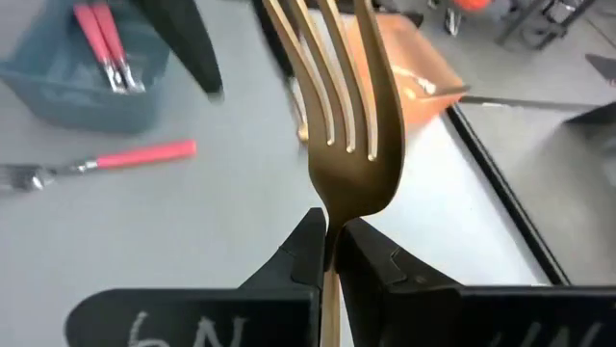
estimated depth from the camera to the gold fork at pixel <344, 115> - 9.1 centimetres
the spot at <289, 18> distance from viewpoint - 10.1 centimetres
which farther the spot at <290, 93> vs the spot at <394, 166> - the spot at <290, 93>
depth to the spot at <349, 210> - 9.5 centimetres
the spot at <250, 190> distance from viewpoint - 34.7 centimetres
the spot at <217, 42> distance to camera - 45.4 centimetres
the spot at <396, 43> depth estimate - 55.1 centimetres
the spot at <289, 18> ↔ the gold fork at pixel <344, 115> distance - 3.8 centimetres
